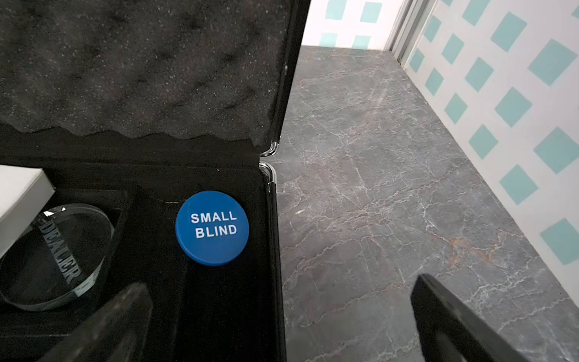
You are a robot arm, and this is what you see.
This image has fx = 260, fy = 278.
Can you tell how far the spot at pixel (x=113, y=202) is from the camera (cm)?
17.9 cm
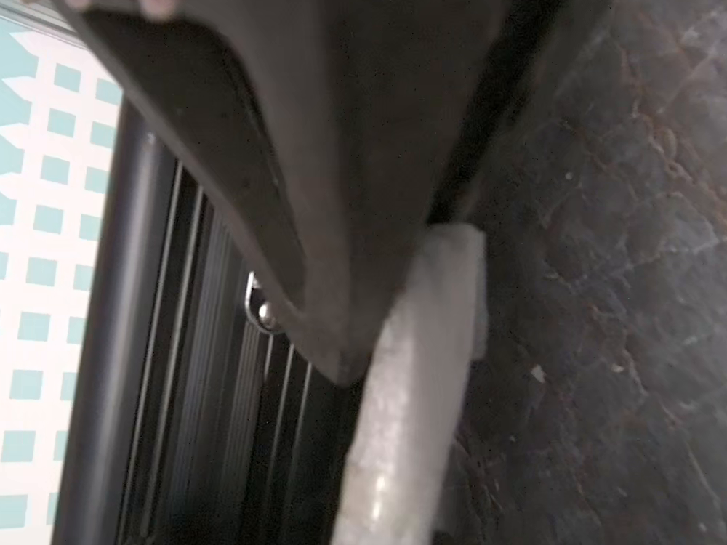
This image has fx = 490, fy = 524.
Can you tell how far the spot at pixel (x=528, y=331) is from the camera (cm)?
15.5 cm
